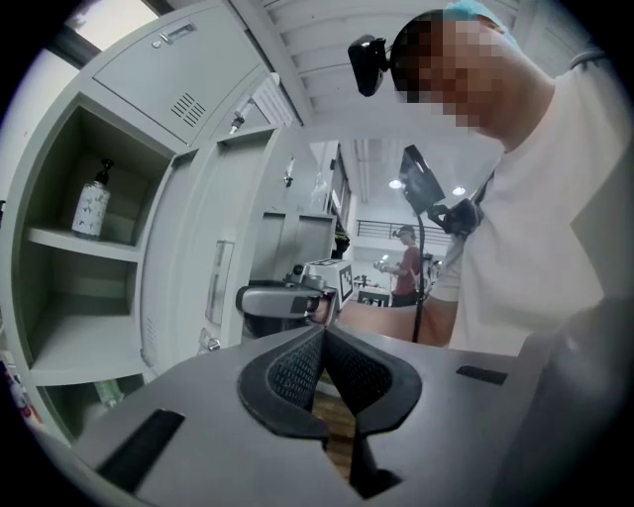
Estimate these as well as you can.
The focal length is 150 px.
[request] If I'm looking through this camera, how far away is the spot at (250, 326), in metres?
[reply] 0.184 m from the camera.
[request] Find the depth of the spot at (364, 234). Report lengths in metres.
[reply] 5.965 m, roughly.
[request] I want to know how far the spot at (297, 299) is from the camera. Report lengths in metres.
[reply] Its depth is about 0.161 m.
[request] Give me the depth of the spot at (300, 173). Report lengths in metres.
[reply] Its depth is about 0.678 m.
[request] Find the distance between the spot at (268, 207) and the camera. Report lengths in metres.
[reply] Depth: 0.500 m.
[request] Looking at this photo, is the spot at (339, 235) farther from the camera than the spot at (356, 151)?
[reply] No
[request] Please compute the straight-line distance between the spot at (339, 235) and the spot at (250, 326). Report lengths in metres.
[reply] Close to 1.677 m.
